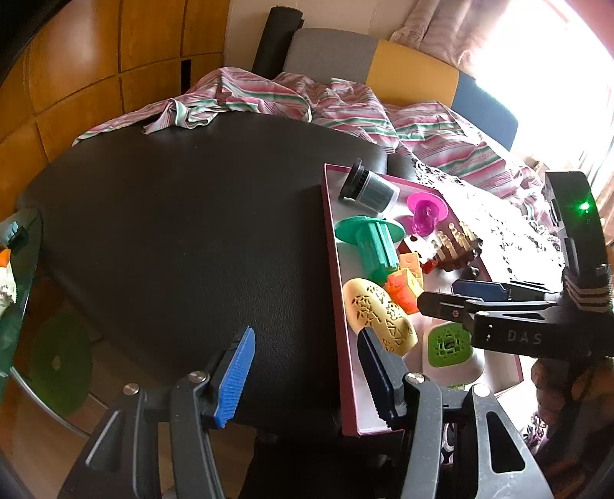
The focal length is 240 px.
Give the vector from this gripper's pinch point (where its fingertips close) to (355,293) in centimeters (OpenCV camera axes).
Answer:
(3.8, -1.6, 4.3)

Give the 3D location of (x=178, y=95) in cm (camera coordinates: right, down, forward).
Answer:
(-61.4, -83.8, 78.6)

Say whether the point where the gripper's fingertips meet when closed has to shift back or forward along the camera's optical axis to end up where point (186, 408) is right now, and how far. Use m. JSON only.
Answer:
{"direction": "back", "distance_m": 0.074}

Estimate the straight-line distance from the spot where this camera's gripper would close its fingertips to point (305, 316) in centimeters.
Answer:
6.0

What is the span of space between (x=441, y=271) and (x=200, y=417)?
267 mm

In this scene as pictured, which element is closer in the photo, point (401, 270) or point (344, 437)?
point (344, 437)

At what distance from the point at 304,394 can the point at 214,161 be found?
1.108 ft

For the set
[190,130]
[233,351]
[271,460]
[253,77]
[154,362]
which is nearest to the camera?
[233,351]

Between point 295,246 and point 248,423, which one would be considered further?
point 295,246

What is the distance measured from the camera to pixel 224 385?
7.3 centimetres

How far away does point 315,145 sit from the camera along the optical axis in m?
0.402

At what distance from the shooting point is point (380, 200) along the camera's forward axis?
0.256 m

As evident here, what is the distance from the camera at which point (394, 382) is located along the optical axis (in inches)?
2.89

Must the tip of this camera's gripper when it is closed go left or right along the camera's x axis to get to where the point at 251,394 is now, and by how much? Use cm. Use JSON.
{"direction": "left", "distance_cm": 3.7}

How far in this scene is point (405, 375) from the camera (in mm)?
75

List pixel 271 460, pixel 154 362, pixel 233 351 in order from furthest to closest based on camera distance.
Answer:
pixel 154 362
pixel 271 460
pixel 233 351

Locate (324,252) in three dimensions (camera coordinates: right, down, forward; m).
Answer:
(0.019, -0.016, 0.236)

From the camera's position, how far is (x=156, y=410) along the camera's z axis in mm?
58

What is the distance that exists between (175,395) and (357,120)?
71.8 centimetres

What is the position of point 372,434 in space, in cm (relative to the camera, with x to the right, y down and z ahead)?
(4.0, 9.8, 11.0)

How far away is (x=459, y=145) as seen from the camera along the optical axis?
543 mm

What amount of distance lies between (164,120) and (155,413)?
569mm

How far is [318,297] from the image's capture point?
0.203 m

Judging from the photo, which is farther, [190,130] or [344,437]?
[190,130]

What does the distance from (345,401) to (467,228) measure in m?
0.215

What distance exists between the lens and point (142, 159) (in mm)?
309

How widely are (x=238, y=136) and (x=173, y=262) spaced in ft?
1.011
